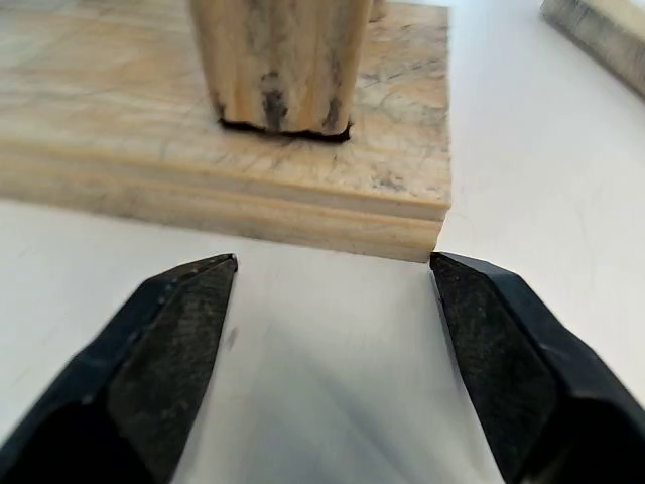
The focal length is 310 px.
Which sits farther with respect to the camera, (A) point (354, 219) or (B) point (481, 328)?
(A) point (354, 219)

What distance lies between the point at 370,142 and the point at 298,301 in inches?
2.23

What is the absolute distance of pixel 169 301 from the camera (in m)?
0.064

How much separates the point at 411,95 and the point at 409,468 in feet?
0.399

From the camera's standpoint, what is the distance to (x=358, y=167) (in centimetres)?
9.2

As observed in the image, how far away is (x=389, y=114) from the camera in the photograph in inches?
4.25

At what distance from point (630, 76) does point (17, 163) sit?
30.7 cm

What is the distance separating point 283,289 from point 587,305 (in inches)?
3.88

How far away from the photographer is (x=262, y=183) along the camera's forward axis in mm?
92

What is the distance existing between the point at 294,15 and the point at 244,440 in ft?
0.340

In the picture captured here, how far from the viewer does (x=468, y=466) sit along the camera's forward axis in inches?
2.98

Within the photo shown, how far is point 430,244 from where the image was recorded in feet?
0.326

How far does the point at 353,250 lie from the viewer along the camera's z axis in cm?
10.8

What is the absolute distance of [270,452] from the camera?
77 mm

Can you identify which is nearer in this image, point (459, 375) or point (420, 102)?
point (459, 375)

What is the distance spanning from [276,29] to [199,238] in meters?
0.069

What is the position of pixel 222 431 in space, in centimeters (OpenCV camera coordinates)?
(-2.7, 4.6, 7.9)

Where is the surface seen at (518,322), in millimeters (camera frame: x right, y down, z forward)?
(36, 13, 58)

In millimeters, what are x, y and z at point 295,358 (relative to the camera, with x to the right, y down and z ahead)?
(-9, 31, 90)

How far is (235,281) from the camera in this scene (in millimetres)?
104
